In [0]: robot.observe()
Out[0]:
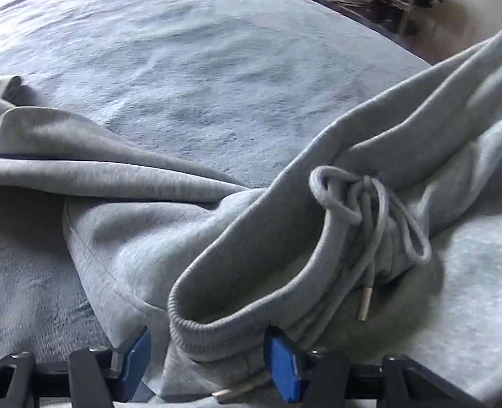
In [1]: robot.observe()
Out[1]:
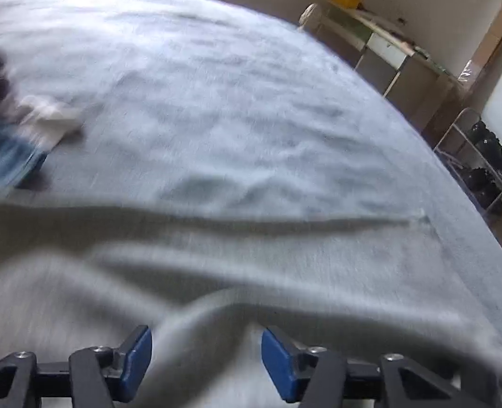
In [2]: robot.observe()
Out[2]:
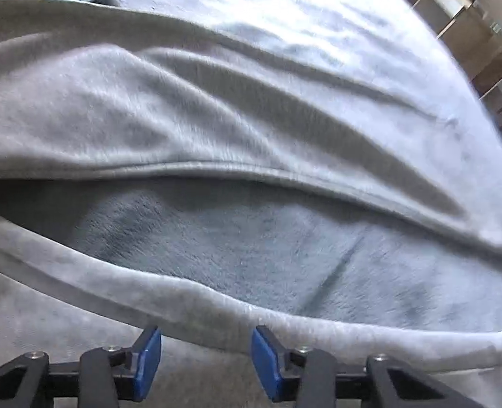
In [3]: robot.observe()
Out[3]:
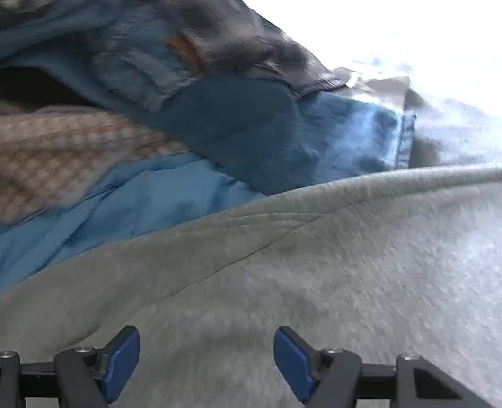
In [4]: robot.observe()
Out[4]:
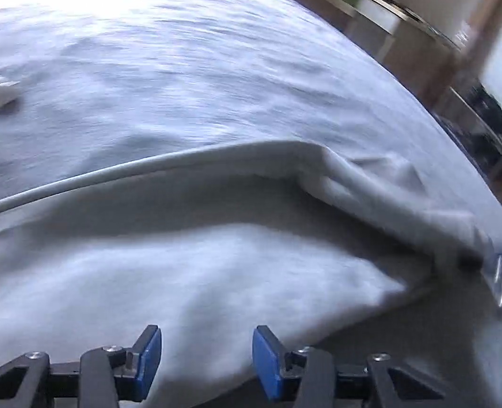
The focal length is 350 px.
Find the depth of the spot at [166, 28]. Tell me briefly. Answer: The spot at [166, 28] is at a depth of 56.1 centimeters.
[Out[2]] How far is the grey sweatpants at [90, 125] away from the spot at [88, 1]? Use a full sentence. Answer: distance from the grey sweatpants at [90, 125] to the spot at [88, 1] is roughly 19.6 centimeters
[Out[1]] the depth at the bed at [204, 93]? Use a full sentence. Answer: The bed at [204, 93] appears at a camera distance of 54.7 centimeters.
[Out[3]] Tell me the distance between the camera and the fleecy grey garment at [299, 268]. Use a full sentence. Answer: The distance between the lens and the fleecy grey garment at [299, 268] is 20.0 centimeters.
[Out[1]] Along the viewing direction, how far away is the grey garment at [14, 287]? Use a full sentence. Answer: Seen from the camera, the grey garment at [14, 287] lies at a depth of 20.8 centimeters.
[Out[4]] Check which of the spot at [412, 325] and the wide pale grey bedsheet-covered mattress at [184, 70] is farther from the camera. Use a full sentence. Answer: Of the spot at [412, 325] and the wide pale grey bedsheet-covered mattress at [184, 70], the one farther from the camera is the wide pale grey bedsheet-covered mattress at [184, 70].
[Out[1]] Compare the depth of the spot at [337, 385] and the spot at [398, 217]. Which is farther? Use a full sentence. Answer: Of the two, the spot at [337, 385] and the spot at [398, 217], the farther is the spot at [398, 217].
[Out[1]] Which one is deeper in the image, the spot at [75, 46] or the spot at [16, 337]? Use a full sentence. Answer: Out of the spot at [16, 337] and the spot at [75, 46], the one further from the camera is the spot at [75, 46].
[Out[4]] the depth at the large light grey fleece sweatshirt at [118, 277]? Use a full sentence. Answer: Looking through the camera, the large light grey fleece sweatshirt at [118, 277] is about 21.0 centimeters away.
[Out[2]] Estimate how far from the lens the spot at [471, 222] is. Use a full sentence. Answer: The spot at [471, 222] appears at a camera distance of 39.8 centimeters.
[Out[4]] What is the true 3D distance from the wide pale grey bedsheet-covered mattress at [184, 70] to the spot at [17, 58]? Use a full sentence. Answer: The distance separating the wide pale grey bedsheet-covered mattress at [184, 70] and the spot at [17, 58] is roughly 23.6 centimeters.
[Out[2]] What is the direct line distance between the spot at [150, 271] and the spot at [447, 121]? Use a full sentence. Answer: The Euclidean distance from the spot at [150, 271] to the spot at [447, 121] measures 58.1 centimeters.
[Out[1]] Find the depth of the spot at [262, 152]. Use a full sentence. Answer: The camera is separated from the spot at [262, 152] by 48.6 centimeters.
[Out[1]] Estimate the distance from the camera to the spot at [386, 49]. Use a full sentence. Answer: From where the picture was taken, the spot at [386, 49] is about 161.6 centimeters away.
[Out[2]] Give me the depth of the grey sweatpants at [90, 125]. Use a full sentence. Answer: Along the camera's viewing axis, the grey sweatpants at [90, 125] are 22.3 centimeters out.
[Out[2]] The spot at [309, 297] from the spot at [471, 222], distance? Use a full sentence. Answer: The distance separating the spot at [309, 297] and the spot at [471, 222] is roughly 29.8 centimeters.
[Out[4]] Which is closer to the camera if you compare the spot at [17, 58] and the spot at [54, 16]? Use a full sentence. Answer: Looking at the spot at [17, 58] and the spot at [54, 16], what sits nearer the lens is the spot at [17, 58].
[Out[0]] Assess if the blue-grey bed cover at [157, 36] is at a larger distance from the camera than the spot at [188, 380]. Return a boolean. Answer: true
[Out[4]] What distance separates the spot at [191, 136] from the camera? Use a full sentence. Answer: Looking through the camera, the spot at [191, 136] is about 36.0 centimeters away.
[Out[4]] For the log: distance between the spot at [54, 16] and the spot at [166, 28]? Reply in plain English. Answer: Straight-line distance, the spot at [54, 16] to the spot at [166, 28]: 20.4 centimeters.
